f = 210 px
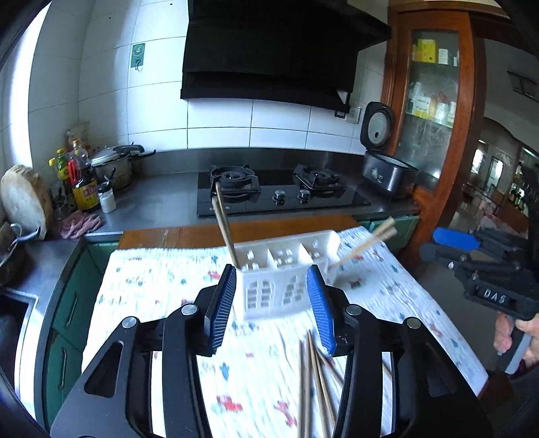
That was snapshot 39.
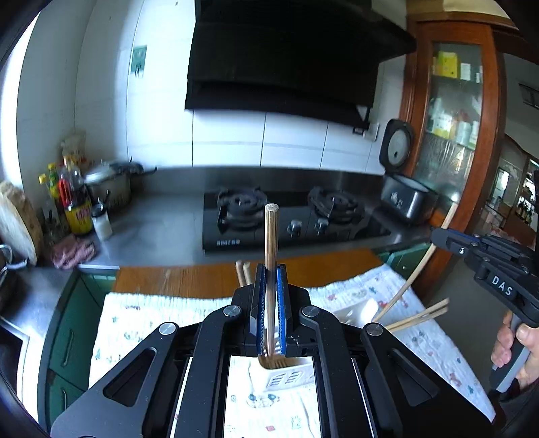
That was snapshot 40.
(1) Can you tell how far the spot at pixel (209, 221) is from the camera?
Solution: approx. 714mm
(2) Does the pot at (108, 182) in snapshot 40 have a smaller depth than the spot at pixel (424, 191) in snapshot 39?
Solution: yes
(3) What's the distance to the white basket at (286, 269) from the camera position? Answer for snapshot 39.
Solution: approx. 290mm
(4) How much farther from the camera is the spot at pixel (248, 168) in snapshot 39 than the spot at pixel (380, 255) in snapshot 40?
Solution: 209mm
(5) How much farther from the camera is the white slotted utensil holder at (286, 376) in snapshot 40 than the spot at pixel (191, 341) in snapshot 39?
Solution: 144mm
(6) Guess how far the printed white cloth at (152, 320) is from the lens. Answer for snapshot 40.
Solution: approx. 337mm
